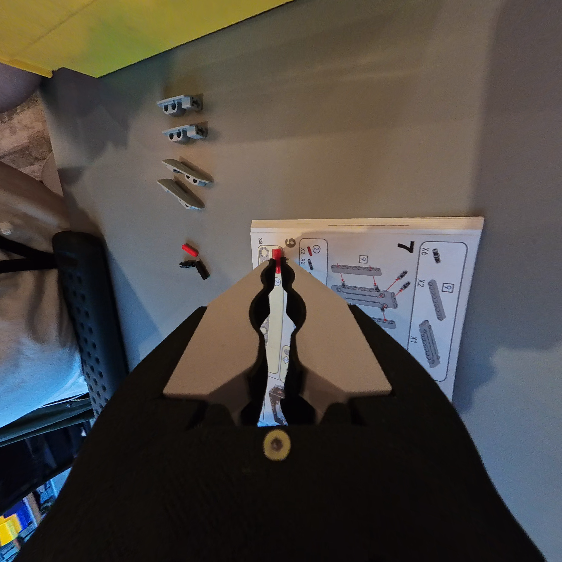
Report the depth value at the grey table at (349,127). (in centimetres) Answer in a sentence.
The grey table at (349,127) is at a depth of 12.0cm.
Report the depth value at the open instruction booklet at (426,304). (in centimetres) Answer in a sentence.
The open instruction booklet at (426,304) is at a depth of 12.0cm.
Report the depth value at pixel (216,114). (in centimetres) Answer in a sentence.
Pixel (216,114) is at a depth of 15.7cm.
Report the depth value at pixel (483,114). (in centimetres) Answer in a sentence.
Pixel (483,114) is at a depth of 9.5cm.
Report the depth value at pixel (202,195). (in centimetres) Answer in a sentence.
Pixel (202,195) is at a depth of 17.9cm.
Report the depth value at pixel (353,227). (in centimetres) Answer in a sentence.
Pixel (353,227) is at a depth of 13.0cm.
